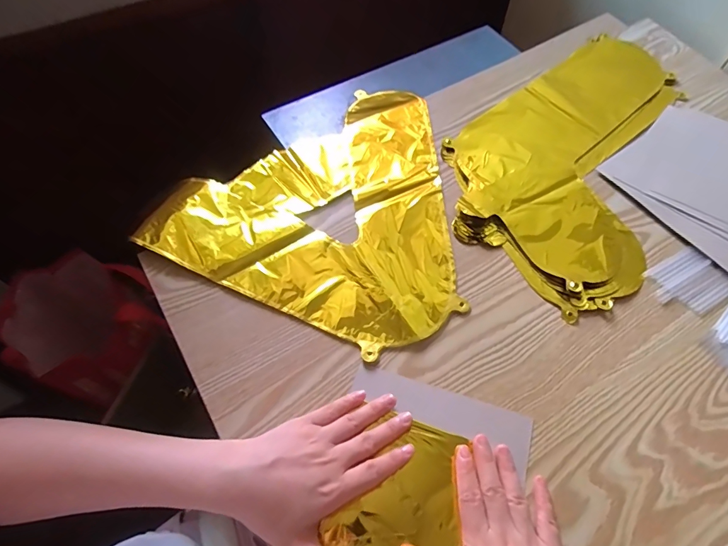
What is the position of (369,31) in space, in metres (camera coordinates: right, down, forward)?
(0.017, -0.595, 1.066)

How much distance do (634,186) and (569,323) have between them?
21.2 cm

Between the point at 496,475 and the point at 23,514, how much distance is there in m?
0.354

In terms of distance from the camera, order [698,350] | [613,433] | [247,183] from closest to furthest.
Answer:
[613,433]
[698,350]
[247,183]

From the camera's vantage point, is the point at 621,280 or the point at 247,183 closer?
the point at 621,280

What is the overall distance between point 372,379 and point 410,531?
0.126 m

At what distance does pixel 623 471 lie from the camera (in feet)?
1.148

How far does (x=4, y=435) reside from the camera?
0.305 metres

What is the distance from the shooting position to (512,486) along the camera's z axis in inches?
13.06

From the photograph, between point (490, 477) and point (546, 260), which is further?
point (546, 260)

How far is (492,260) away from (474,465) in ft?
0.698

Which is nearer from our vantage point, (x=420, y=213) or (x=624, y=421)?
(x=624, y=421)

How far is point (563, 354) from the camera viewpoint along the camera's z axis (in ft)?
1.315

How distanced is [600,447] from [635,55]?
0.576m

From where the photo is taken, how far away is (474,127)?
1.798ft

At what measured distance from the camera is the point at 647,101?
576 millimetres

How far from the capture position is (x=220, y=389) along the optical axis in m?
0.383

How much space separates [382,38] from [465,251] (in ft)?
2.805

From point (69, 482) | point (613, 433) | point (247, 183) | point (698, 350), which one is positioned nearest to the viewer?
point (69, 482)

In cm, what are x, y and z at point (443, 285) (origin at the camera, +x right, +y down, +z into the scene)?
(8.4, 1.4, 43.6)

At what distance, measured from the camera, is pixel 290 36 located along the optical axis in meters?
0.989

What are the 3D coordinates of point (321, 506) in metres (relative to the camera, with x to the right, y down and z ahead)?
(-0.031, 0.177, 0.313)

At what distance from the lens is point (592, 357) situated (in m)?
0.399
